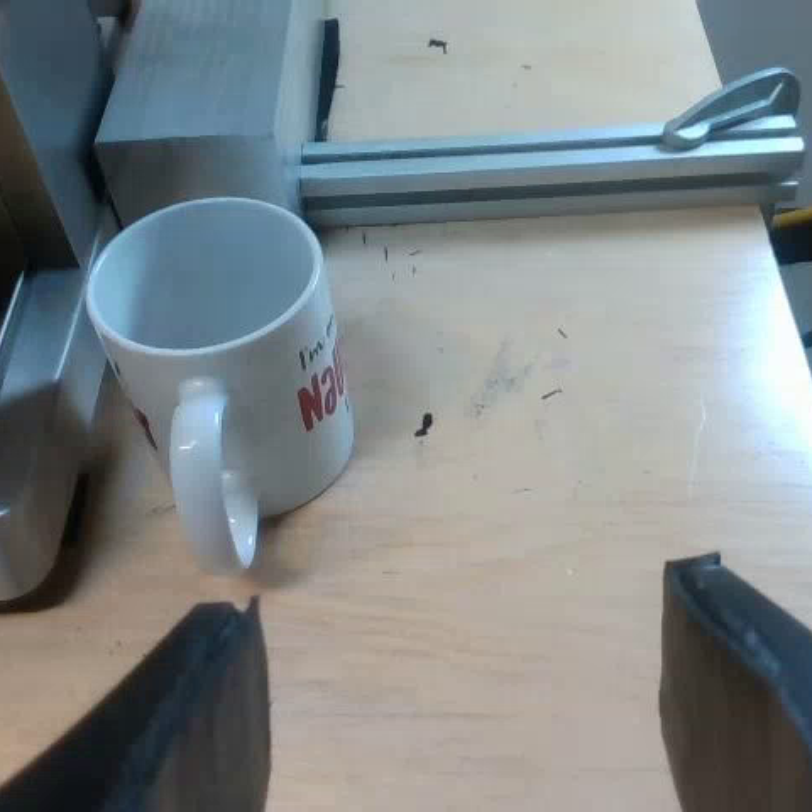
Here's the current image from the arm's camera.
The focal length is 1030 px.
The span of the mug at pixel (x=207, y=296) from edge to edge is 3.1 inches.
In the real world, the longest dimension of the mug at pixel (x=207, y=296) is about 4.9 inches.
